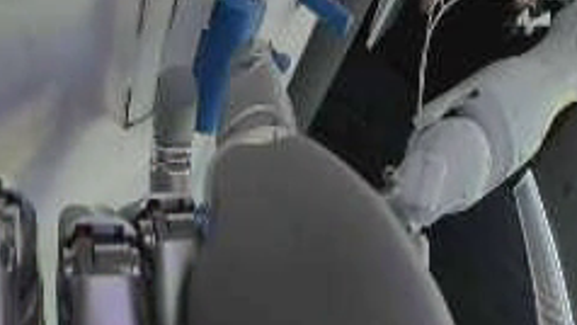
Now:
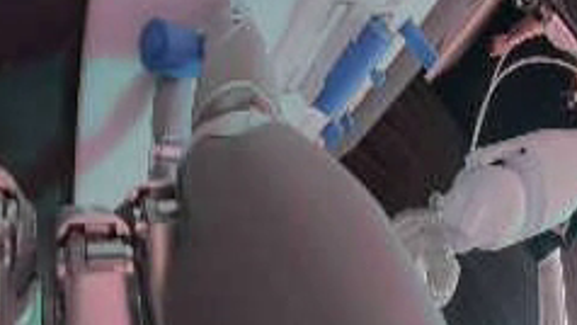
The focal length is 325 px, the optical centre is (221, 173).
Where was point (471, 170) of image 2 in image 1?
[423, 131]
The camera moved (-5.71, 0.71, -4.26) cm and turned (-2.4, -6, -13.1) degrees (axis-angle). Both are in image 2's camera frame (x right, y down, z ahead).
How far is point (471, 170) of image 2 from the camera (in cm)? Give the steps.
In image 1: (423, 131)
Lens distortion: too large to triangulate
Estimated depth: about 35.3 cm
